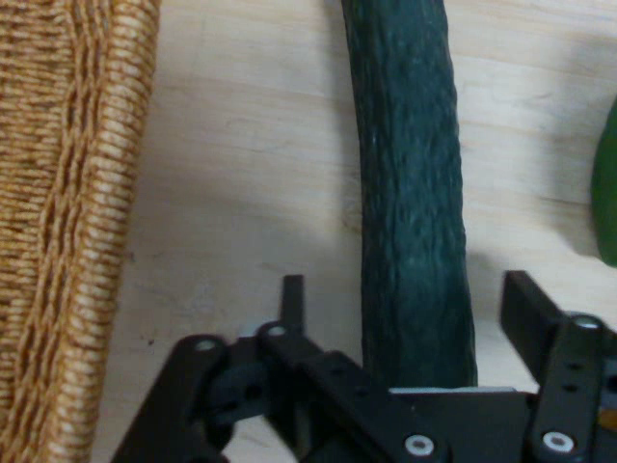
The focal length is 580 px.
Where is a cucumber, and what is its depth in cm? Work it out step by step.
Location: (405, 145)
Edges: (362, 196), (461, 189)
Span in the image = √((461 − 362)² + (196 − 189)²) = 99 px
Physical span ≈ 3.3 cm
Distance from the camera = focal length × physical span / span in the image = 580 × 3.3 / 99 = 19.3 cm
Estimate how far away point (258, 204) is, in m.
0.218
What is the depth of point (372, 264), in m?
0.193
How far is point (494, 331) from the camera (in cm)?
21.7
